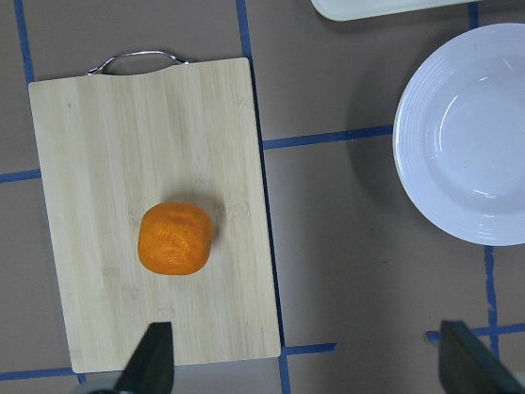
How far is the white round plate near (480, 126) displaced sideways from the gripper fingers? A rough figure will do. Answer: right: 21 cm
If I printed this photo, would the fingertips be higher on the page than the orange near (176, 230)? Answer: no
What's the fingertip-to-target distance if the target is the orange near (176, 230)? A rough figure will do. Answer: 27 cm
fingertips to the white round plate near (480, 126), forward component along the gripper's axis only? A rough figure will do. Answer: 32 cm
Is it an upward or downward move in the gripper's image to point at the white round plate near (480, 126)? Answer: up
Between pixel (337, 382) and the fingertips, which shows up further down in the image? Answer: pixel (337, 382)
